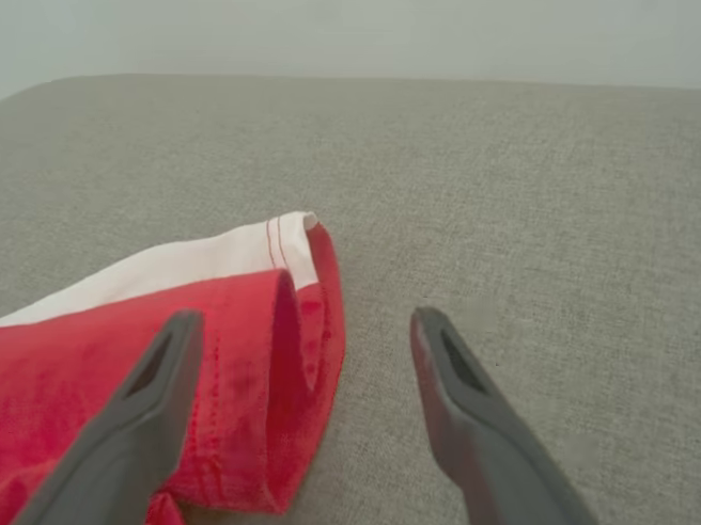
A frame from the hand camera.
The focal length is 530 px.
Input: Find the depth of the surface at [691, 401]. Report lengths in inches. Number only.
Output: 5.9
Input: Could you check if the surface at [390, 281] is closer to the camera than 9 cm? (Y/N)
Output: N
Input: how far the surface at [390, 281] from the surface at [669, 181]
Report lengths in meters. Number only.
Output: 0.122
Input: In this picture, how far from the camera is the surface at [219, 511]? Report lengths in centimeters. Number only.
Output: 15.3
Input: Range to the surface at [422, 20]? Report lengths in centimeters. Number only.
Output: 50.0
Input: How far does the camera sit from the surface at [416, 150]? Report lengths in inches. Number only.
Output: 11.1
